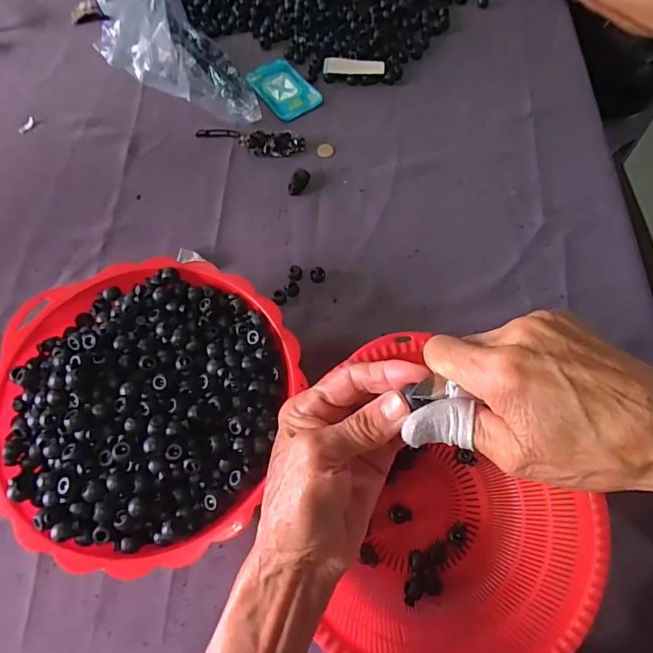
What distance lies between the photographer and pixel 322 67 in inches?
23.70

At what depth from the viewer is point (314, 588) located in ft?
0.756

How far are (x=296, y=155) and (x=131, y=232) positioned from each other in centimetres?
21.2

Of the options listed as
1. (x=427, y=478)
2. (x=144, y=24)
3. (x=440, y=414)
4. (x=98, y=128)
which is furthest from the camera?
(x=98, y=128)

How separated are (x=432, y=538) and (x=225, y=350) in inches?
9.35

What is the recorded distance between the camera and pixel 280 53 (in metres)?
0.614

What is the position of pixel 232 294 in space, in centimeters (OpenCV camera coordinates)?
(-8.3, -2.8, 40.8)

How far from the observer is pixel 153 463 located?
1.119 feet

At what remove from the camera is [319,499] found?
21.4cm

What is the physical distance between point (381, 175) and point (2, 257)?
42.8 centimetres

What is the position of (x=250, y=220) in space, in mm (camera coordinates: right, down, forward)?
(-85, -120, 518)

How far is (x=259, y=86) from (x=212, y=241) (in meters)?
0.235

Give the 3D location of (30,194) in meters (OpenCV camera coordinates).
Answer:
(-0.339, -0.151, 0.525)

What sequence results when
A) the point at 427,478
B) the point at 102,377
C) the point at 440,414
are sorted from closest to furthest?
the point at 440,414
the point at 102,377
the point at 427,478

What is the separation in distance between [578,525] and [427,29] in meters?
0.633

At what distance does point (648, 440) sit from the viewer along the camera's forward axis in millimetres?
179

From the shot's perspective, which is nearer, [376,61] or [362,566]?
[362,566]

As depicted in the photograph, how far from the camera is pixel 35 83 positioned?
58.6 cm

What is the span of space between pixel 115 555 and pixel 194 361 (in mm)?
149

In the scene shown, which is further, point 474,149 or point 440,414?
point 474,149

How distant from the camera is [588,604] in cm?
30.5

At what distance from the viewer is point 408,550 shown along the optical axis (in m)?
0.385

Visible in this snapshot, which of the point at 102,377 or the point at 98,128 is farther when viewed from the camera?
the point at 98,128
